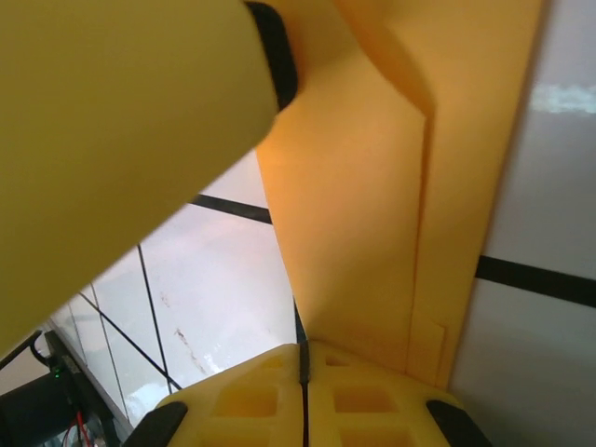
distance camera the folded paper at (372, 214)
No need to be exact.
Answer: roughly 7cm
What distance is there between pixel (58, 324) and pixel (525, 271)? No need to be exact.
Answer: roughly 48cm
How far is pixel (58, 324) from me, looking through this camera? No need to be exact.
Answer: roughly 41cm
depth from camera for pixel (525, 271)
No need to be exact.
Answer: roughly 5cm
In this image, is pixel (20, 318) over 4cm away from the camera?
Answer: no
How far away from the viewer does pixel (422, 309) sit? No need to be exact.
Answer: roughly 7cm
